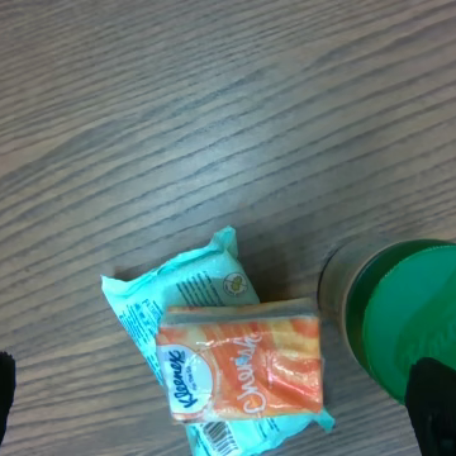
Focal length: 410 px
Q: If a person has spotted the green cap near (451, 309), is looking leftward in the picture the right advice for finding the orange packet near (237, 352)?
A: yes
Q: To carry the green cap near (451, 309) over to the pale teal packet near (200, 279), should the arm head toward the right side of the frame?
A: no
